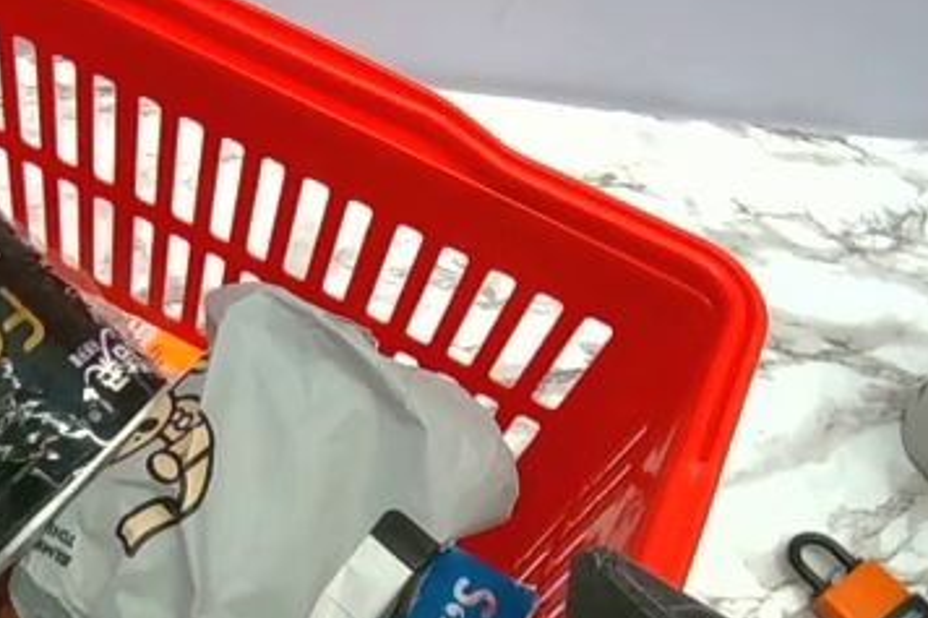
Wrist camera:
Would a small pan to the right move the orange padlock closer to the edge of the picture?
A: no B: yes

A

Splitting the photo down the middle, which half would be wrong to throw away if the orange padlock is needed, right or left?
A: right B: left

A

